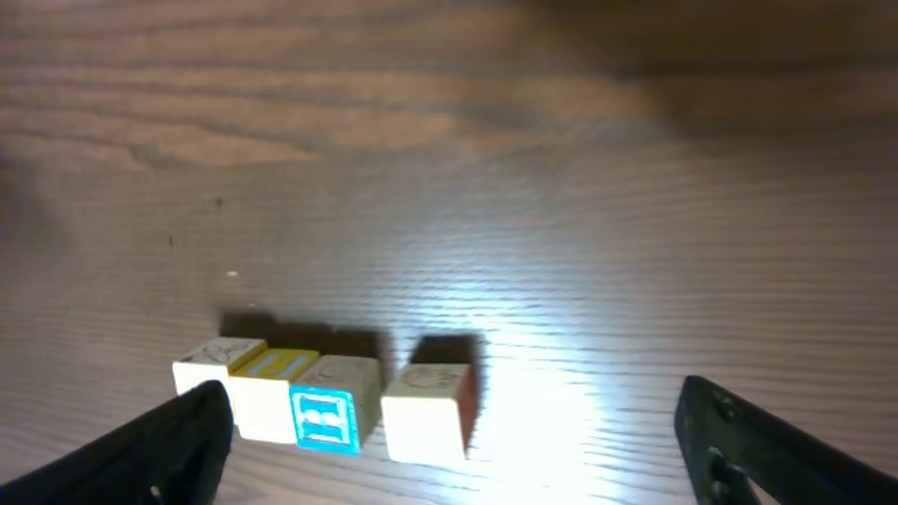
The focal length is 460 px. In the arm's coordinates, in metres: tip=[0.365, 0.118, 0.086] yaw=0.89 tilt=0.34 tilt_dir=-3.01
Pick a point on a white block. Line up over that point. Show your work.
White block: at (428, 401)
Going straight down, the gripper lands at: (505, 289)
Gap right in the image ≈ -0.025 m
Gap up in the image ≈ -0.039 m
Image right, in the arm's axes = (cos(yaw), sin(yaw)) = (cos(0.89), sin(0.89)) = (0.629, 0.777)
Image up, in the arm's axes = (-sin(yaw), cos(yaw)) = (-0.777, 0.629)
Move = gap right * image right + gap up * image up = -0.025 * (0.629, 0.777) + (-0.039) * (-0.777, 0.629) = (0.015, -0.044) m
Goal = tip + move = (0.365, 0.118) + (0.015, -0.044) = (0.380, 0.074) m
Distance to move = sqrt(0.015^2 + (-0.044)^2) = 0.046 m
Lined up before the move (within 0.02 m)? 0.046 >= 0.02, so no
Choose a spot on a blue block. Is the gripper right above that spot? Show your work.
Blue block: at (326, 421)
Going straight down, the gripper lands at: (505, 289)
Gap right in the image ≈ -0.069 m
Gap up in the image ≈ -0.056 m
Image right, in the arm's axes = (cos(yaw), sin(yaw)) = (cos(0.89), sin(0.89)) = (0.629, 0.777)
Image up, in the arm's axes = (-sin(yaw), cos(yaw)) = (-0.777, 0.629)
Move = gap right * image right + gap up * image up = -0.069 * (0.629, 0.777) + (-0.056) * (-0.777, 0.629) = (0.000, -0.089) m
Goal = tip + move = (0.365, 0.118) + (0.000, -0.089) = (0.365, 0.029) m
Distance to move = sqrt(0.000^2 + (-0.089)^2) = 0.089 m
Lined up (within 0.02 m)? 0.089 >= 0.02, so no
